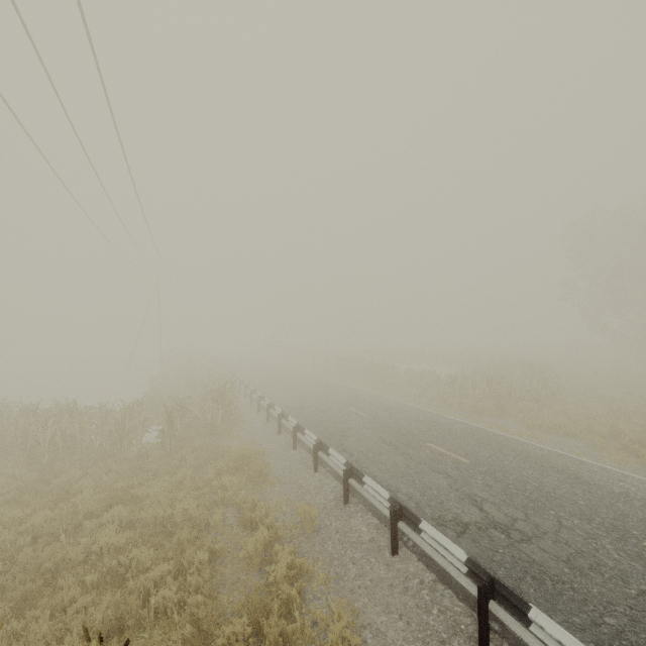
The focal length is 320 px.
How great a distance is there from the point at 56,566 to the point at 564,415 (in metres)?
18.4

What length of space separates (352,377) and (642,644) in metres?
24.5

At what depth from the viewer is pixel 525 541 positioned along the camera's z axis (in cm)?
621

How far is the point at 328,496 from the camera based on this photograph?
853 centimetres

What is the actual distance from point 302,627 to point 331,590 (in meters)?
0.91

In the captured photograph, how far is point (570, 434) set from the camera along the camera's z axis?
42.2 ft

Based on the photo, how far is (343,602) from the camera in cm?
518

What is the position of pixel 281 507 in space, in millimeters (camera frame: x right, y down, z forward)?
(-1044, 4589, 8047)

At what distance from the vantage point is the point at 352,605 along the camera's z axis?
16.9 ft

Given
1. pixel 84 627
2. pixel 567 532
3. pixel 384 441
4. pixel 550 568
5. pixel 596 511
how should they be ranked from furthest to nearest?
pixel 384 441 > pixel 596 511 > pixel 567 532 > pixel 550 568 > pixel 84 627

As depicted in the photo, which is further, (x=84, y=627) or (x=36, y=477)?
(x=36, y=477)

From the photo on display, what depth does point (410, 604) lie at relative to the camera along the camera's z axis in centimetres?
515

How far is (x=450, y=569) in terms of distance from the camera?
18.5ft

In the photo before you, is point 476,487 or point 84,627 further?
point 476,487

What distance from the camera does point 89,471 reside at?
1014 centimetres

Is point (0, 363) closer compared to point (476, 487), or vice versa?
point (476, 487)

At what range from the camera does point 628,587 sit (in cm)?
506

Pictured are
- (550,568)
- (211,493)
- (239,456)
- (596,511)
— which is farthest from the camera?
(239,456)
